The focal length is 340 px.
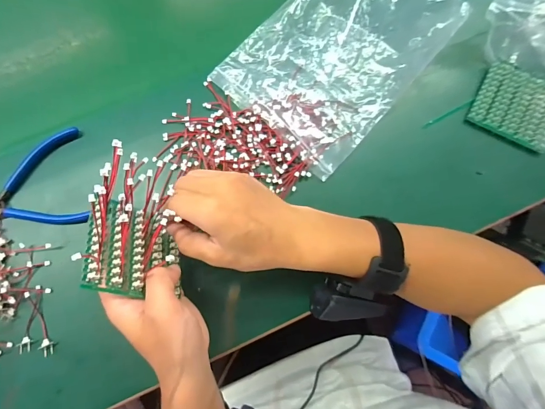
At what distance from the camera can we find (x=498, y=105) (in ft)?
1.348

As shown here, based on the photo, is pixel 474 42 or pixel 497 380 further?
pixel 474 42

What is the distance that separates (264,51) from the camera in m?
0.395

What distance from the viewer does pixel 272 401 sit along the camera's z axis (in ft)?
1.439

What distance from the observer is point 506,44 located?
419mm

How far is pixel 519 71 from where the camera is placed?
41.8cm

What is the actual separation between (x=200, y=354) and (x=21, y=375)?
20.3cm

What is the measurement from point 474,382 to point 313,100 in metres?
0.328

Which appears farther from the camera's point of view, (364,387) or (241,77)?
(364,387)

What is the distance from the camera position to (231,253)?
10.32 inches

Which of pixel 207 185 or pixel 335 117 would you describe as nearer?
pixel 207 185

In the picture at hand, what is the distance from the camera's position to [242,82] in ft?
1.274

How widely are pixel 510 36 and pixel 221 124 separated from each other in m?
0.341

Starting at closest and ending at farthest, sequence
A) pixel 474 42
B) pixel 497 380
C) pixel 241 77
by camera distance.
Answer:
pixel 497 380, pixel 241 77, pixel 474 42

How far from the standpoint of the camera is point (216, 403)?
0.994 ft

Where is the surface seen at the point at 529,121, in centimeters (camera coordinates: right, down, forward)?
(27.8, -9.1, 40.9)

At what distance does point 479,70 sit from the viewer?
1.387 feet

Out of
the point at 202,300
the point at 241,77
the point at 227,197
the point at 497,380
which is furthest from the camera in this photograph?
the point at 241,77

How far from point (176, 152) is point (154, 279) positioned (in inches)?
6.51

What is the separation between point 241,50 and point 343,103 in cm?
13.2

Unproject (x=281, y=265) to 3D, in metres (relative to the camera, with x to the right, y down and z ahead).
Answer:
(0.005, 0.048, 0.273)

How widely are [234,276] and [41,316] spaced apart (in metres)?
0.204

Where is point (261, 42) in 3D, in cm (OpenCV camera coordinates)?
(-1.6, -18.7, 39.8)
